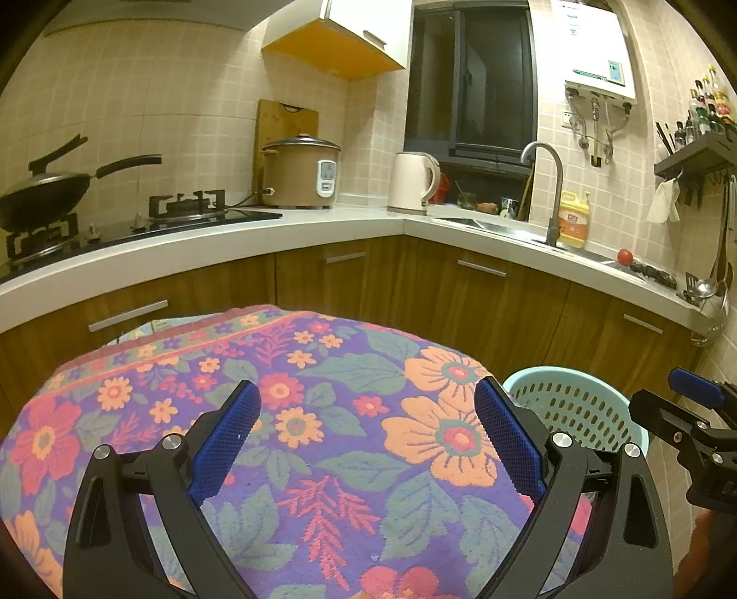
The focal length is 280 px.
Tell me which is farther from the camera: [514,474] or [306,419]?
[306,419]

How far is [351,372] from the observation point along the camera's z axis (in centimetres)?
28.8

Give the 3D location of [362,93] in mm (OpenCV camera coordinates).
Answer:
(-29, -1038, 1109)

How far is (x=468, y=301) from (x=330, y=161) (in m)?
0.611

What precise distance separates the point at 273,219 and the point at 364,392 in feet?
1.488

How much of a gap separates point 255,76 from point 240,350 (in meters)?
1.100

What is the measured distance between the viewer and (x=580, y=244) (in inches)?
35.75

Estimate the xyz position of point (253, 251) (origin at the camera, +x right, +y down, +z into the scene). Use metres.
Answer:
(-0.202, -0.094, 0.465)

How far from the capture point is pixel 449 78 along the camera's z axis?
116.0cm

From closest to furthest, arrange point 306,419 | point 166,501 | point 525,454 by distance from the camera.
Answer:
point 166,501, point 525,454, point 306,419

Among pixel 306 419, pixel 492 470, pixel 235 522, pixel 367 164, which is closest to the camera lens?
pixel 235 522

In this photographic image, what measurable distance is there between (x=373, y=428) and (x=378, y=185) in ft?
4.180

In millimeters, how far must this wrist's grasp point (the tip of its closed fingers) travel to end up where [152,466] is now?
99

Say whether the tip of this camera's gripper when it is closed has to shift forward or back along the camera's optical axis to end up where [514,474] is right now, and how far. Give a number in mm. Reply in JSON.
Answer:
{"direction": "back", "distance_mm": 60}

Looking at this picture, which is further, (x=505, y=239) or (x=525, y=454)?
(x=505, y=239)

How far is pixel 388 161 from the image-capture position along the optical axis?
1293 millimetres

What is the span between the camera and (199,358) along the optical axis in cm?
27.9

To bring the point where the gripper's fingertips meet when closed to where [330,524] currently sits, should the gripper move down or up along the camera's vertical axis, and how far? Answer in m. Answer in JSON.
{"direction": "down", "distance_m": 0.104}

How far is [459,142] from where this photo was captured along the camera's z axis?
1.214m

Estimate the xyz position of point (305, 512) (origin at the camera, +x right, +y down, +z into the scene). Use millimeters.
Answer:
(-41, 134, 145)

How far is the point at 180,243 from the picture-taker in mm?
350

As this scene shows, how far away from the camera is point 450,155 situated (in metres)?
1.256

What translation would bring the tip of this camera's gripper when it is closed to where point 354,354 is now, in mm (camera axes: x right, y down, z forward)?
(-15, 21, 189)

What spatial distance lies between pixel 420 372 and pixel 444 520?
168 millimetres

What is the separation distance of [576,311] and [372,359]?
60.4cm

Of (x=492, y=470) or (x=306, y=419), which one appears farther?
(x=306, y=419)

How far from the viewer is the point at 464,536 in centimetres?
13.0
